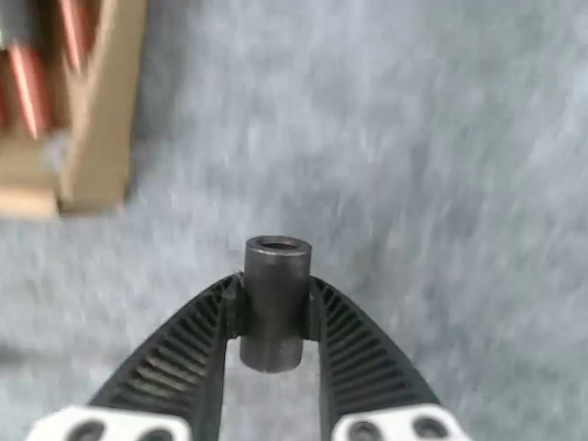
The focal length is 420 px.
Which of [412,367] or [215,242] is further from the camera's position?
[215,242]

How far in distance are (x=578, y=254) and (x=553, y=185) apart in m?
0.027

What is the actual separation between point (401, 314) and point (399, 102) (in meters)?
0.077

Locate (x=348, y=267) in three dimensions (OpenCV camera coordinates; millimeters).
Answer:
(21, 18, 151)

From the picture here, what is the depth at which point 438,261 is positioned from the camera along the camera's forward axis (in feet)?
0.493

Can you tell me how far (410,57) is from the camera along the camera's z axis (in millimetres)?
151

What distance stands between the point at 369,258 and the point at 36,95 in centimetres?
13.3

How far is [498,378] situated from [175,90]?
0.156m

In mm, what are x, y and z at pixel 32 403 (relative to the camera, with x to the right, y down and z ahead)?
(-94, 68, 151)

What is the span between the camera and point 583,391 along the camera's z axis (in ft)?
0.492

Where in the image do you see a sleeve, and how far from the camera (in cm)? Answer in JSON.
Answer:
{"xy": [273, 317], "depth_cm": 11.3}

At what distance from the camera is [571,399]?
0.150m

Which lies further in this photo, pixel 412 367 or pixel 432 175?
pixel 432 175

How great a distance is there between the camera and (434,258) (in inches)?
5.92

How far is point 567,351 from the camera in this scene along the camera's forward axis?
5.91 inches

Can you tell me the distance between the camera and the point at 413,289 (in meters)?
0.150

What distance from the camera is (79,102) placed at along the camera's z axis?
15.3cm
